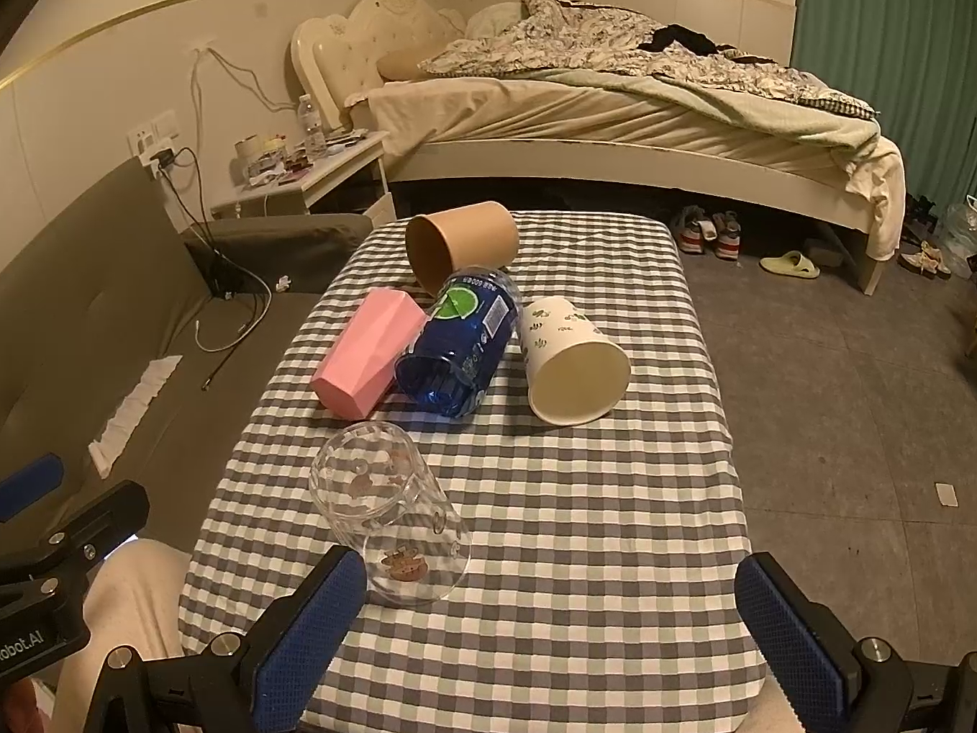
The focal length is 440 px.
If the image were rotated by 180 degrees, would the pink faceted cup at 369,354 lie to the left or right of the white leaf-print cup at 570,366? right
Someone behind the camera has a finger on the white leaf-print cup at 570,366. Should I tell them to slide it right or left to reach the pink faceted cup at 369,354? left
